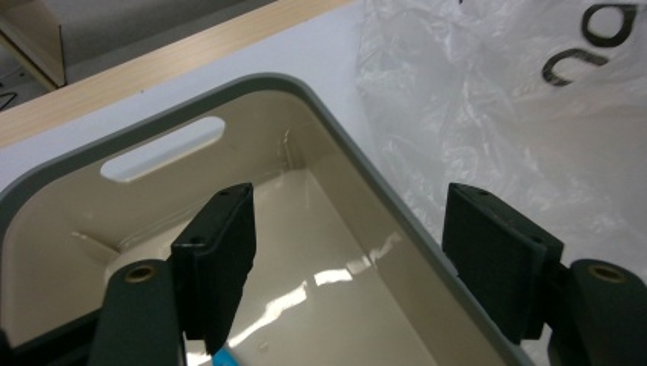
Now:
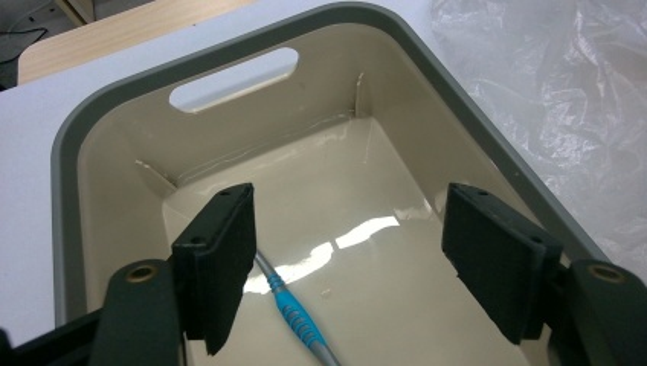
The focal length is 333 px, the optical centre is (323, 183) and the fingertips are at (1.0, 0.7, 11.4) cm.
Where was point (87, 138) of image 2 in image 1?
[15, 219]
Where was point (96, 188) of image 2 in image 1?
[24, 267]
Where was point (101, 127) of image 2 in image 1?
[30, 207]
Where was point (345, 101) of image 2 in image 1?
[278, 156]
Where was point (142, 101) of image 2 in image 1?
[72, 178]
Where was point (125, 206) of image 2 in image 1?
[59, 279]
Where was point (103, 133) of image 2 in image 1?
[32, 212]
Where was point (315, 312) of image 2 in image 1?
out of view
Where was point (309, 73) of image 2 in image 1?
[237, 136]
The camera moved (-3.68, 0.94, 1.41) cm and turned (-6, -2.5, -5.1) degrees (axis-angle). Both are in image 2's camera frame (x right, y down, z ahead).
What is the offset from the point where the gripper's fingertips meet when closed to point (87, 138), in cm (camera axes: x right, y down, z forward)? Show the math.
In image 1: (15, 219)
Lens distortion: small
With the camera's turn undone = (15, 219) rotated by (6, 2.5, 5.1) degrees = (41, 158)
Parallax in x = 41 - 87 = -46 px
Pixels from centre = 41 - 323 = -282 px
Depth = (focal length × move right - pixels from centre × move ahead) / parallax = (333 × (-3.68) - (-282) × 1.41) / (-46) = (-1225.44 - (-397.62)) / (-46) = -827.82 / (-46) = 18.0 cm
Right of the camera ≈ -12.9 cm
Down from the camera ≈ -2.5 cm
From the fingertips = (right, down, depth) - fingertips = (-12.9, -2.5, 18.0) - (1.0, 0.7, 11.4) = (-13.9, -3.2, 6.6) cm
Would the fingertips close on that exact spot? no
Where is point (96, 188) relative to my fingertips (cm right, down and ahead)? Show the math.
In image 1: (24, 267)
Lens distortion: small
With the camera's turn undone = (24, 267) rotated by (6, 2.5, 5.1) degrees = (49, 204)
Parallax in x = 49 - 96 = -47 px
Pixels from centre = 49 - 323 = -274 px
Depth = (focal length × move right - pixels from centre × move ahead) / parallax = (333 × (-3.68) - (-274) × 1.41) / (-47) = (-1225.44 - (-386.34)) / (-47) = -839.1 / (-47) = 17.9 cm
Right of the camera = (x - centre x) × depth / focal length = (96 - 323) × 17.9 / 333 = -12.2 cm
Down from the camera = (y - centre y) × depth / focal length = (188 - 183) × 17.9 / 333 = 0.3 cm
From the fingertips = (right, down, depth) - fingertips = (-12.2, 0.3, 17.9) - (1.0, 0.7, 11.4) = (-13.2, -0.4, 6.5) cm
Would the fingertips close on that exact spot? no
